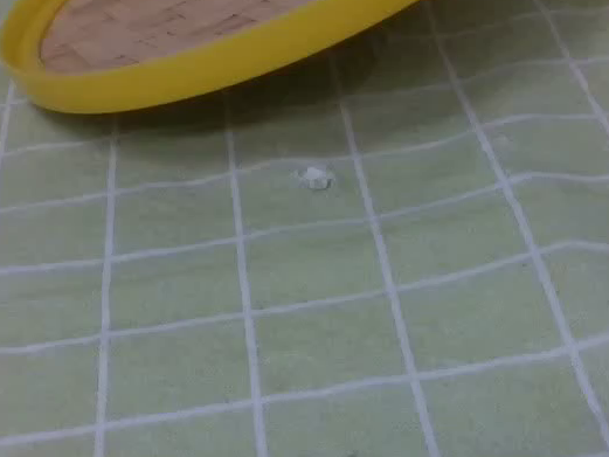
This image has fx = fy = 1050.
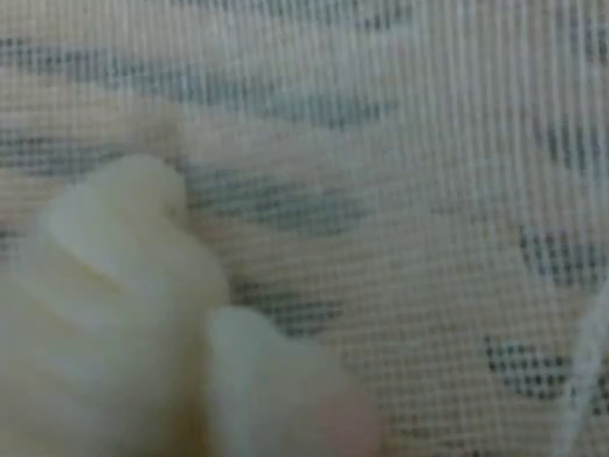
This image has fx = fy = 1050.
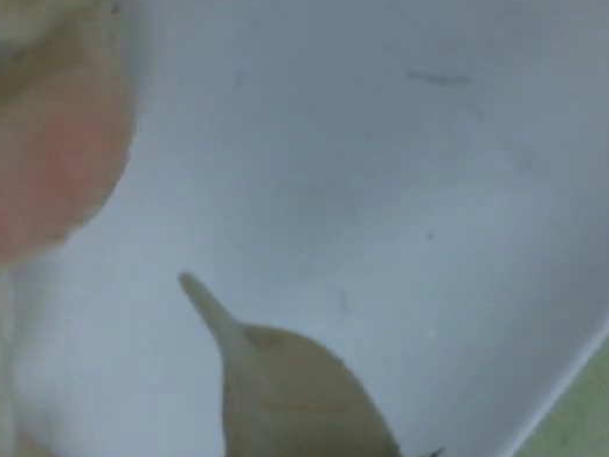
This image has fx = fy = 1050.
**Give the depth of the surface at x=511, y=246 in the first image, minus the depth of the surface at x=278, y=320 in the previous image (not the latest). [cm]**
23.5 centimetres

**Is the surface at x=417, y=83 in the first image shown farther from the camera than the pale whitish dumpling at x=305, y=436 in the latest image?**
yes

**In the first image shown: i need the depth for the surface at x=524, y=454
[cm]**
about 29.0 centimetres

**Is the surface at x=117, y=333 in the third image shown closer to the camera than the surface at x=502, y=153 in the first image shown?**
yes

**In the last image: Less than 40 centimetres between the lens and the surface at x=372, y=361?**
yes

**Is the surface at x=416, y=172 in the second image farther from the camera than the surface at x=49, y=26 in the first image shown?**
no

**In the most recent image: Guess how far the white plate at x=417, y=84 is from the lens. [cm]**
about 16.6 centimetres

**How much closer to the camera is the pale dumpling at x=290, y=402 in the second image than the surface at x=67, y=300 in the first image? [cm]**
24.0 centimetres

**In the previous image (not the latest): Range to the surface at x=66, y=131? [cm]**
about 13.7 centimetres

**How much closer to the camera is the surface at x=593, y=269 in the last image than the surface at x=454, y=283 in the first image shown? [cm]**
17.1 centimetres

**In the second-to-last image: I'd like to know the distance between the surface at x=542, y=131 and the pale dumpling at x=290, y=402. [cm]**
about 4.3 centimetres

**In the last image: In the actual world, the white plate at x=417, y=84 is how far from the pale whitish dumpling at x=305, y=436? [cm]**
about 7.2 centimetres

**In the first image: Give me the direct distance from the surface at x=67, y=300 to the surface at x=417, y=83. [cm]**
about 17.9 centimetres

